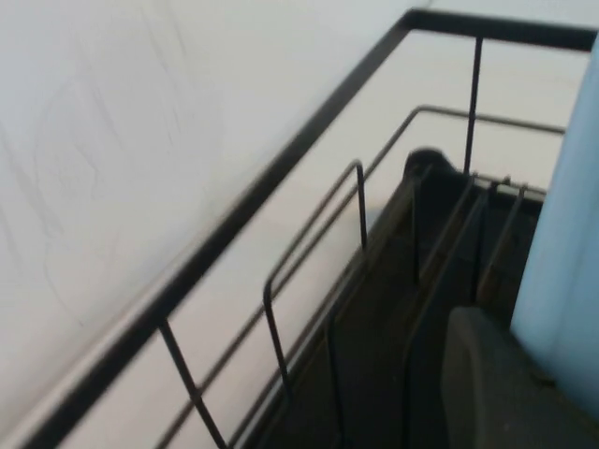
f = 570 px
[INFO] lens-to-surface at 353,434 distance: 248 mm.
[INFO] camera depth of the surface at 351,409: 256 mm.
[INFO] range the surface at 353,434 to the surface at 351,409: 12 mm.
